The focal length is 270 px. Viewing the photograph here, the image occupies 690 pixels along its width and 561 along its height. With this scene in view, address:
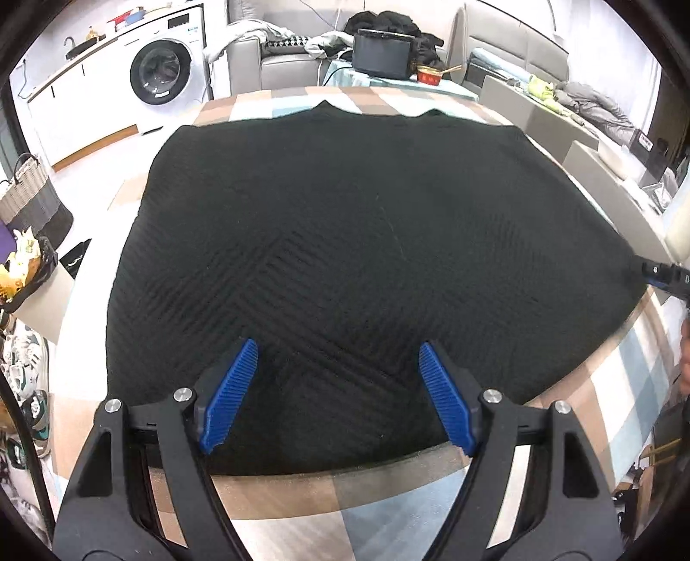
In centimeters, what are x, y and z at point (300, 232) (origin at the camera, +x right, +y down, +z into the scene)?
(-2.2, -2.8, 16.5)

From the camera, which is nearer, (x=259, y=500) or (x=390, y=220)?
(x=259, y=500)

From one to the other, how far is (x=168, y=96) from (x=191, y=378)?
219.9 centimetres

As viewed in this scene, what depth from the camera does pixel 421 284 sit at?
149 millimetres

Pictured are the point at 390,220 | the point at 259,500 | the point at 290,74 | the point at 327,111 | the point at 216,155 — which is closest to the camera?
the point at 259,500

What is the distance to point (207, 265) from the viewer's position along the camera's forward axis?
14.9 cm

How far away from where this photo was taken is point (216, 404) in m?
0.07

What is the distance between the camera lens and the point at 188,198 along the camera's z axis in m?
0.18

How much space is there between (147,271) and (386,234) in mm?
157

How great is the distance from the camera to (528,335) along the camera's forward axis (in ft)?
0.44

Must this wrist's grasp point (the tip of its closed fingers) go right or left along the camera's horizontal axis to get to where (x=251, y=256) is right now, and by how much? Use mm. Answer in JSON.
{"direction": "left", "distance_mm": 50}

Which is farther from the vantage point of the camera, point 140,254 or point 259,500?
point 140,254

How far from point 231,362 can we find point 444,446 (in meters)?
0.11

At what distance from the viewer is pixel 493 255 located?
0.544 feet

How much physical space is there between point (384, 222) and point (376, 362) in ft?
0.31

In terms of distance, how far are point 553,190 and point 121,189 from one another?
1.676ft

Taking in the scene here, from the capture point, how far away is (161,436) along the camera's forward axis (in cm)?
5.0

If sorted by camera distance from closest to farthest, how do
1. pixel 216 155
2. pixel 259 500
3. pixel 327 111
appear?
pixel 259 500, pixel 216 155, pixel 327 111

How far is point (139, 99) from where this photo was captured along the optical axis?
1.33m

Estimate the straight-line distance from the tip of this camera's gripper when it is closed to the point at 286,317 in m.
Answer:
0.03

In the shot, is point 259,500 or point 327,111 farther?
point 327,111

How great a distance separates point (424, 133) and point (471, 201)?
5.32 inches

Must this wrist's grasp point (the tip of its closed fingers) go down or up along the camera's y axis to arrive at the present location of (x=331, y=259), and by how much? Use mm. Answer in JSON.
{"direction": "up", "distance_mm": 45}

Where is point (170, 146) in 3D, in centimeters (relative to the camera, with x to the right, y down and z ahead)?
(-18.1, -14.4, 22.9)

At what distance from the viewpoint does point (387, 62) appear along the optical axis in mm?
882

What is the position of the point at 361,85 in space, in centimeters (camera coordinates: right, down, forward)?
(10.9, -80.9, 91.5)

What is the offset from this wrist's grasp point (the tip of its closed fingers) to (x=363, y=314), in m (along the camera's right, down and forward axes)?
(0.015, -0.016, 0.006)
